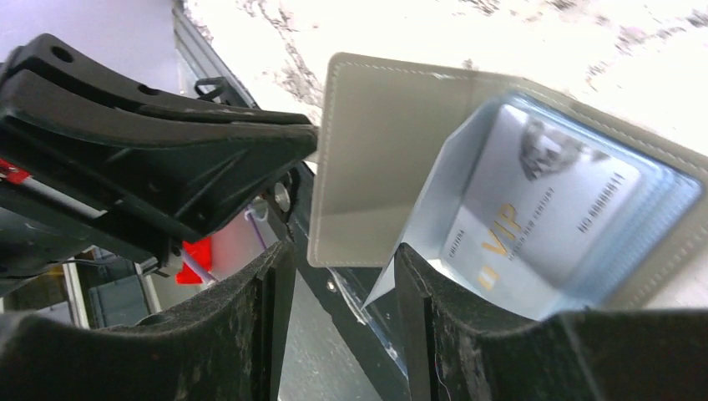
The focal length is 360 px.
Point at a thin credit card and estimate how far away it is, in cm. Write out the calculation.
Location: (552, 188)
Opposite edges: (470, 181), (591, 250)
Size in pixels = √((591 - 470)² + (250 - 181)²) = 139 px
Real size ≈ 5.5 cm
Distance from the camera = focal length · real size / size in pixels = 360 · 5.5 / 139 = 14.2 cm
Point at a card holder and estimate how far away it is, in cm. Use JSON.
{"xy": [399, 104], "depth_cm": 14.6}
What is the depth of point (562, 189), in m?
0.140
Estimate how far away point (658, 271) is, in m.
0.127
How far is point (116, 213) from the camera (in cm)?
16.5
